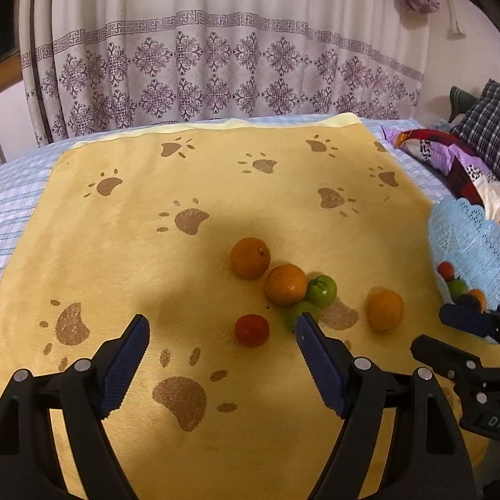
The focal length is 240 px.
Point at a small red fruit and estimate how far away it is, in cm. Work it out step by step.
Location: (251, 330)
Opposite edges: (234, 330), (269, 330)
Size in the image = 269 - 234 = 35 px
Real size ~ 2.7 cm
Distance = focal length * real size / size in the image = 240 * 2.7 / 35 = 18.5 cm
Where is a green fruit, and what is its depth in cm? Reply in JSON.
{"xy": [322, 289], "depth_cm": 19.2}
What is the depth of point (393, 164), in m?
0.346
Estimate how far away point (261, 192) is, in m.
0.301
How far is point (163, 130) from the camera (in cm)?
40.7
